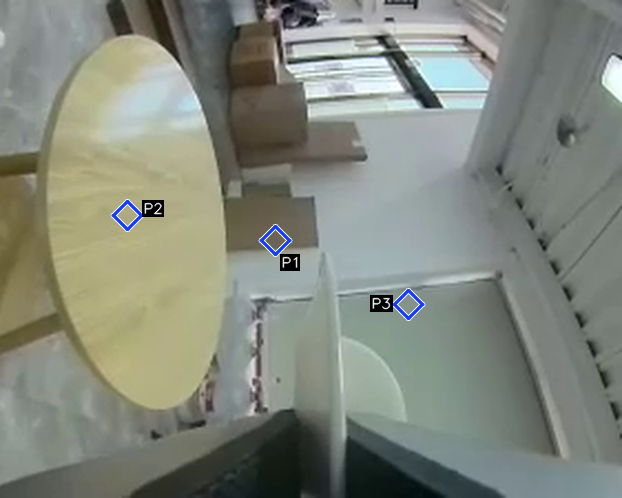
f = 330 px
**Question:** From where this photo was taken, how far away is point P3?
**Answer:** 263 centimeters.

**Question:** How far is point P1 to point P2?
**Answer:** 247 centimeters.

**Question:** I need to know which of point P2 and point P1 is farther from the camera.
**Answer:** Point P1.

